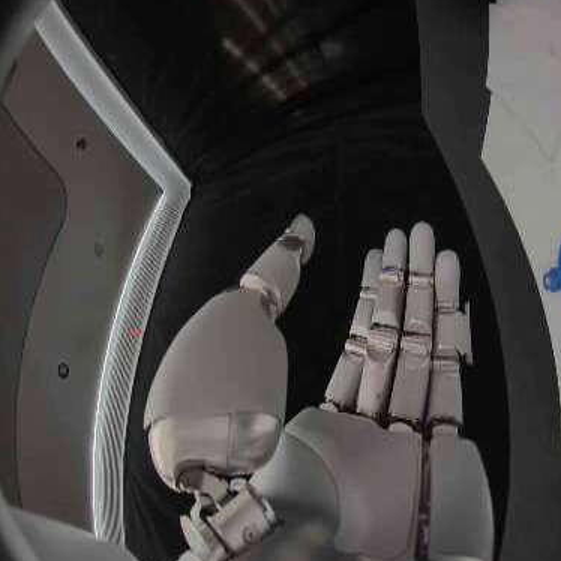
Prompt: How far from the camera would you say the spot at pixel (339, 116) is? Use centimetres. Just the number.
Response: 101.9

Prompt: As seen in the photo, which lies farther from the camera: the spot at pixel (138, 293) or the spot at pixel (443, 164)?
Response: spot at pixel (138, 293)

Prompt: In this picture, how far from the camera is the spot at pixel (483, 369)? Use centimetres. Just the number.
Response: 33.7

Prompt: Distance of the spot at pixel (483, 369) relative to the spot at pixel (336, 68)? Use centimetres. Just the number.
Response: 121.1

